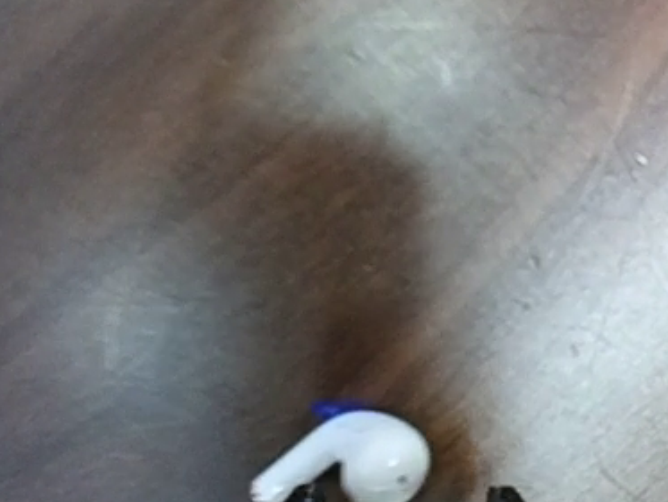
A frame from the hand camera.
Please estimate how far pixel [631, 167] lies from pixel [495, 36].
[1] 6.4 centimetres [2] 3.3 centimetres
2
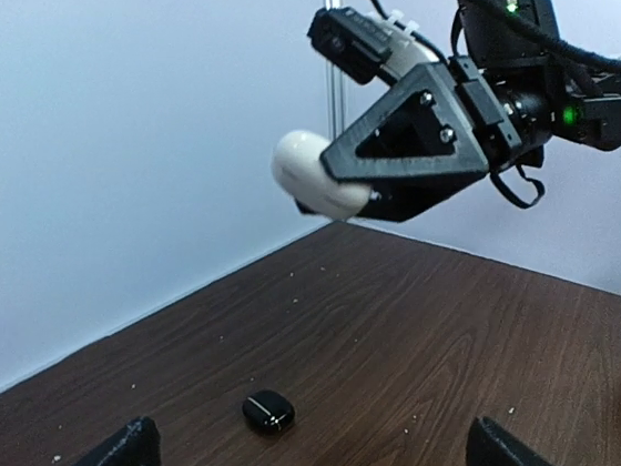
Please estimate how far pixel [484, 56] lies from pixel [233, 195].
[1] 551.6 centimetres [2] 255.2 centimetres [3] 118.1 centimetres [4] 54.6 centimetres
4
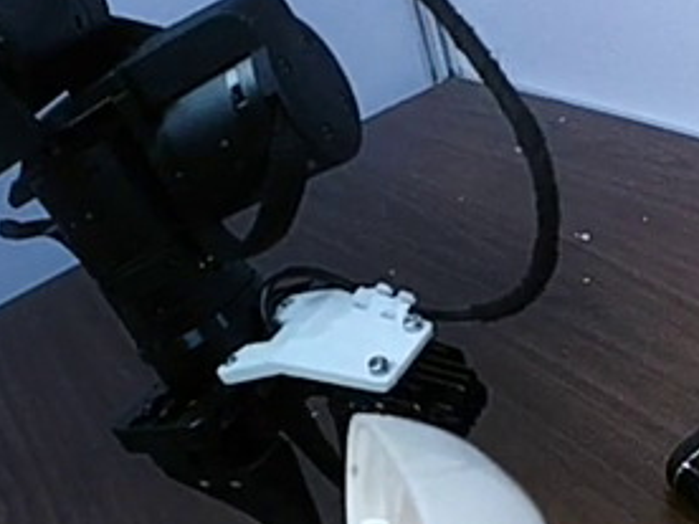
Please estimate how far pixel [487, 441] lies from pixel [198, 31].
[1] 27.7 centimetres [2] 99.2 centimetres [3] 187.7 centimetres [4] 52.4 centimetres
1
